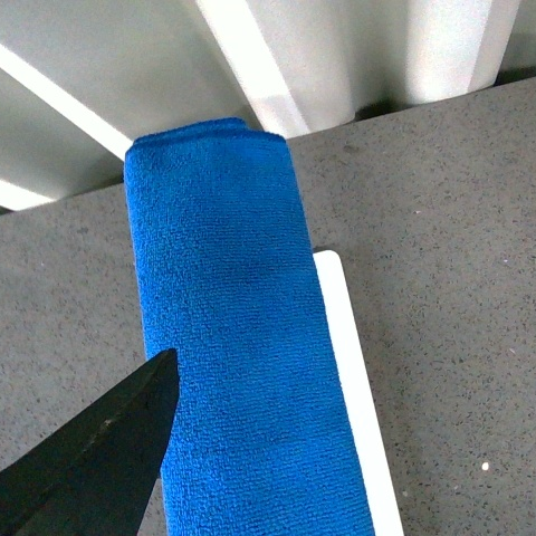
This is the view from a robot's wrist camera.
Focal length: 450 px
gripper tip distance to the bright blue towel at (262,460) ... 14.4 cm
